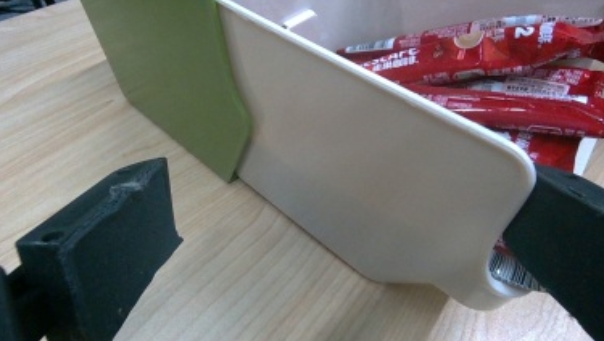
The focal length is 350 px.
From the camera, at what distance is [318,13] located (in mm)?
204

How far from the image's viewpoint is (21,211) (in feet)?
0.65

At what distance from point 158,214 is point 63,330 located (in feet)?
0.09

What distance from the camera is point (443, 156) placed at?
0.08 m

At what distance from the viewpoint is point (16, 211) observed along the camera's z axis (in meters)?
0.20

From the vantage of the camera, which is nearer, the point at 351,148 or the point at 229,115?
the point at 351,148

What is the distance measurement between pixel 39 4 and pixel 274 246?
1.09m

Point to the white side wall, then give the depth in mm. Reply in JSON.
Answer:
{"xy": [368, 169], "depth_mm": 105}

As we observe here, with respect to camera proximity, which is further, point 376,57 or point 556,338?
point 376,57

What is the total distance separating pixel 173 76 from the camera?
0.17 metres

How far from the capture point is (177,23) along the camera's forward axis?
0.458 ft

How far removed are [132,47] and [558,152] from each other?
0.21 metres

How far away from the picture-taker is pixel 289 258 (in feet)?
0.60

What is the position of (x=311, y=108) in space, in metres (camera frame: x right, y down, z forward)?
(0.003, -0.019, 0.108)

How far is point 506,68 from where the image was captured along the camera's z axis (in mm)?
164

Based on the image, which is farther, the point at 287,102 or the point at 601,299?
the point at 287,102

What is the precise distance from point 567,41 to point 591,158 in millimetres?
118

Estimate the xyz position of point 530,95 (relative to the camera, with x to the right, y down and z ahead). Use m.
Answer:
(0.106, -0.035, 0.159)
